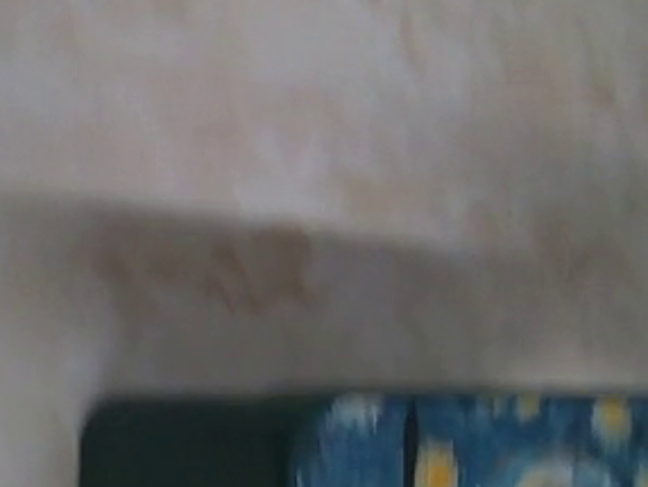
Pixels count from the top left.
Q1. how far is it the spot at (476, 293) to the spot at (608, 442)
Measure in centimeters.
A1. about 10.6 centimeters

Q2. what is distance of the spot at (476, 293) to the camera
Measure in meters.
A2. about 0.330 meters

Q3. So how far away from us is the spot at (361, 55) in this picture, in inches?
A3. about 11.8 inches

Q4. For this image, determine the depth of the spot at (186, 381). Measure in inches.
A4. about 9.2 inches

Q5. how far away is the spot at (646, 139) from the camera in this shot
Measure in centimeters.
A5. about 43.7 centimeters

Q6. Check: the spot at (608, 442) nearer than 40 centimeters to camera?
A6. yes

